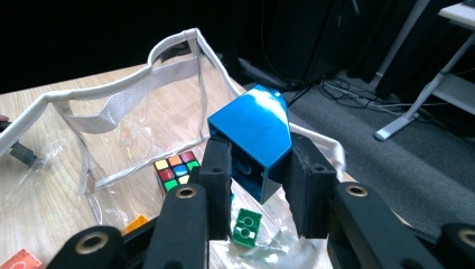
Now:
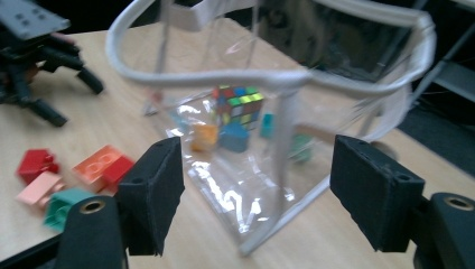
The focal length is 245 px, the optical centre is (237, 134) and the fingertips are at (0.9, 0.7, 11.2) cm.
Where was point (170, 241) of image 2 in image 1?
out of view
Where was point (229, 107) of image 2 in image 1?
[165, 191]
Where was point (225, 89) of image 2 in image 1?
[162, 170]
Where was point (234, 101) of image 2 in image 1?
[170, 184]
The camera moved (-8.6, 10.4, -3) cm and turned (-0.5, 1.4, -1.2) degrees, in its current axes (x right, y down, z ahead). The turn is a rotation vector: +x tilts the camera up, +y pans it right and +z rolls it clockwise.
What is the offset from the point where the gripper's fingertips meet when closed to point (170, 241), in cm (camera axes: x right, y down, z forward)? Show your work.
In image 1: out of view, so can't triangulate
Depth: about 24.6 cm
Right of the camera = (x - centre x) * depth / focal length = (170 - 237) * 24.6 / 245 = -6.7 cm
Down from the camera = (y - centre y) * depth / focal length = (241 - 134) * 24.6 / 245 = 10.7 cm
Offset = (right, down, depth) - fingertips = (-6.7, 10.7, 24.6) - (0.9, 0.7, 11.2) = (-7.6, 10.0, 13.4) cm
Is that point where the fingertips would close? no
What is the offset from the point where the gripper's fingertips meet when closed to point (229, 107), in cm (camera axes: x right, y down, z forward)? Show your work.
In image 1: (165, 191)
Lens distortion: small
Without the rotation = (165, 191) rotated by (0.5, -1.4, 1.2) degrees = (157, 188)
Shift in y = 188 - 107 = 81 px
Pixels from centre = 188 - 134 = 54 px
Depth = (focal length * move down - pixels from centre * move ahead) / shift = (245 * 10.4 - 54 * (-3)) / 81 = (2548 - (-162)) / 81 = 2710 / 81 = 33.5 cm
Right of the camera = (x - centre x) * depth / focal length = (229 - 237) * 33.5 / 245 = -1.1 cm
Down from the camera = (y - centre y) * depth / focal length = (107 - 134) * 33.5 / 245 = -3.7 cm
Offset = (right, down, depth) - fingertips = (-1.1, -3.7, 33.5) - (0.9, 0.7, 11.2) = (-2.0, -4.4, 22.3) cm
Is that point where the fingertips would close? no
